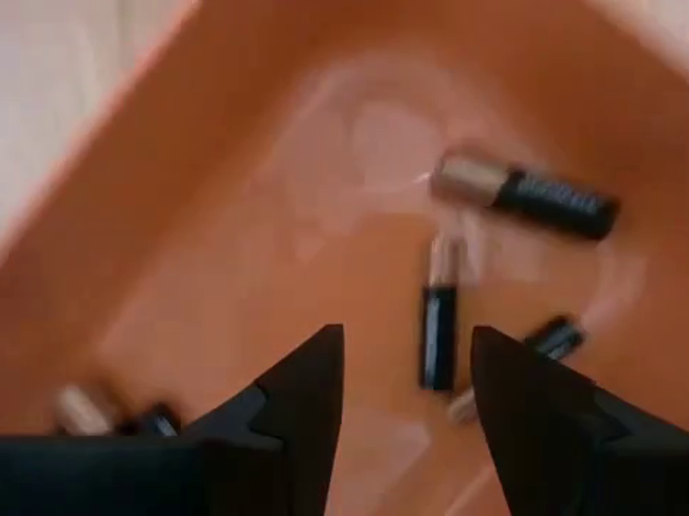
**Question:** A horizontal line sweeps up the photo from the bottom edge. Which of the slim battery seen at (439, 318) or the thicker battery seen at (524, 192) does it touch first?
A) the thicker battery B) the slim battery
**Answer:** B

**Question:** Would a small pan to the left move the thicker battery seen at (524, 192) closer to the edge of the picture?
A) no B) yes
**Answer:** B

